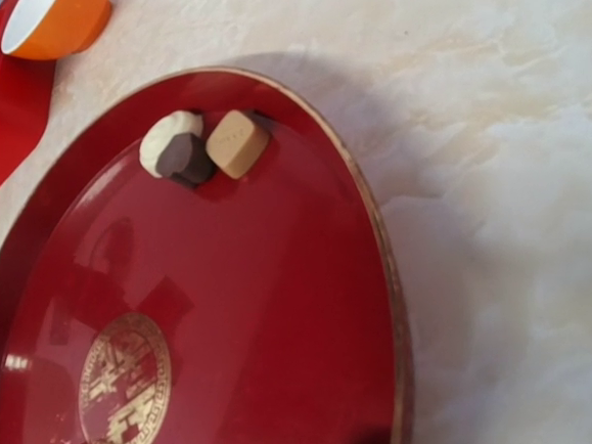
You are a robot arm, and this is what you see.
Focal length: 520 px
range to the surface at <106, 306> = 26cm
camera depth of the surface at <128, 14> = 39cm
spatial distance the surface at <561, 181> to the surface at <256, 341> = 12cm
camera depth of the surface at <561, 181> = 15cm
